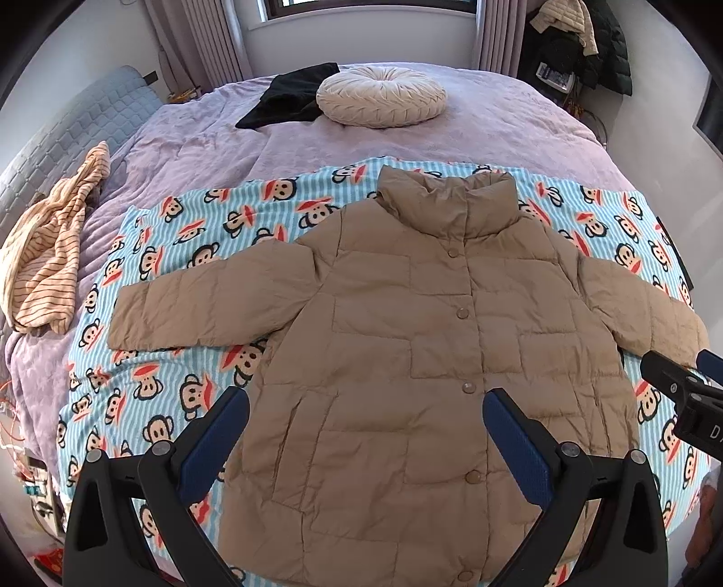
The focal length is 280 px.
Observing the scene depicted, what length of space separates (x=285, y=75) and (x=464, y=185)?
98.5 centimetres

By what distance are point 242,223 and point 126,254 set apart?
325 mm

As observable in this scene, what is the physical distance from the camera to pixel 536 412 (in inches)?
10.55

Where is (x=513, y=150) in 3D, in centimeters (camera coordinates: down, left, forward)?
(-39.6, -37.0, 54.3)

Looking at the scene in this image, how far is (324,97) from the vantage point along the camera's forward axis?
586mm

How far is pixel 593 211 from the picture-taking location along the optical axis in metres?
0.433

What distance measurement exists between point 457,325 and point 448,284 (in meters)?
0.064

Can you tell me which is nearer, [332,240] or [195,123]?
[332,240]

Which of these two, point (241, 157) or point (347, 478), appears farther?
point (241, 157)

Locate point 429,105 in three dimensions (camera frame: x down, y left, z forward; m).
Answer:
(-0.520, -0.165, 0.564)

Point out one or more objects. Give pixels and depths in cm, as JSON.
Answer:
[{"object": "monkey-print blanket", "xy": [189, 253], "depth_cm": 46.3}, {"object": "collar", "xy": [447, 203], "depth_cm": 39.5}, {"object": "bed", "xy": [203, 144], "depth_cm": 71.3}, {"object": "jacket", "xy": [406, 361], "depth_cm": 32.4}]

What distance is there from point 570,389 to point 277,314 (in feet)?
1.338

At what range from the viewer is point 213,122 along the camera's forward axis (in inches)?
31.58

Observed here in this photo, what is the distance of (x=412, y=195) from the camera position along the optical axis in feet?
1.298

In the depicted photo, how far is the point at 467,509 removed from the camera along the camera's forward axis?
22.2 centimetres

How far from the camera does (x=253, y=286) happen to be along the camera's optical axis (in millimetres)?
388

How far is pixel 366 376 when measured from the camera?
319 mm

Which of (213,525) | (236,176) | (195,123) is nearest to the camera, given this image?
(213,525)
